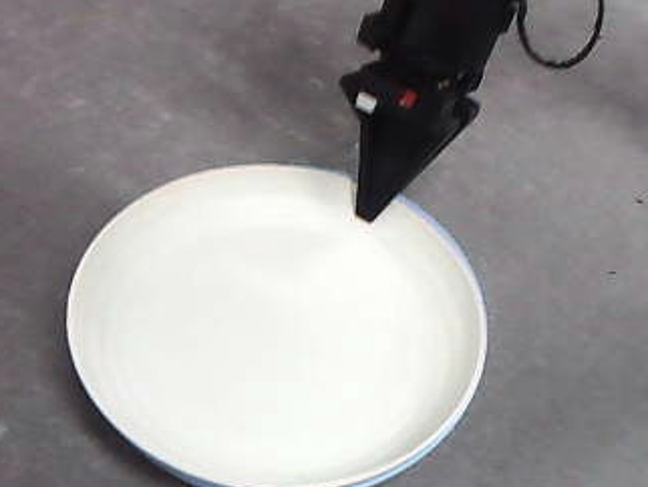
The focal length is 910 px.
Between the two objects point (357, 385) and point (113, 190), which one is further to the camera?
point (113, 190)

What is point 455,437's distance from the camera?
48.6 centimetres

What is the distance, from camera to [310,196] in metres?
0.57

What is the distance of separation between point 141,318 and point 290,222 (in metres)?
0.11

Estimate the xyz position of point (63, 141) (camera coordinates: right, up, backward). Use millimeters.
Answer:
(-168, 65, -630)

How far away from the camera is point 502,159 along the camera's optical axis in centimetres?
63.9

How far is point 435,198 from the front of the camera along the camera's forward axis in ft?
2.00

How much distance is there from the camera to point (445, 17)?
0.47 m

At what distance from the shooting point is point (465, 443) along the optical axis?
48.3cm

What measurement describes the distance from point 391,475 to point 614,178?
0.957 feet

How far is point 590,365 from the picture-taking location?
20.59 inches

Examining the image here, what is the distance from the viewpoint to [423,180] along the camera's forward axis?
2.038ft

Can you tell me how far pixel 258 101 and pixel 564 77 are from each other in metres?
0.24

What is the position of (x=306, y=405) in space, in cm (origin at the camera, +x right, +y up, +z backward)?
(-1.0, -8.7, -49.0)

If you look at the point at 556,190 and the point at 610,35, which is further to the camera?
the point at 610,35

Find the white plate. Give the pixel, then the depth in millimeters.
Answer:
[268,337], 515 millimeters

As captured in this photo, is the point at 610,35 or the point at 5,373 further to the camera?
the point at 610,35

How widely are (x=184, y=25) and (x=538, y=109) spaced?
273mm
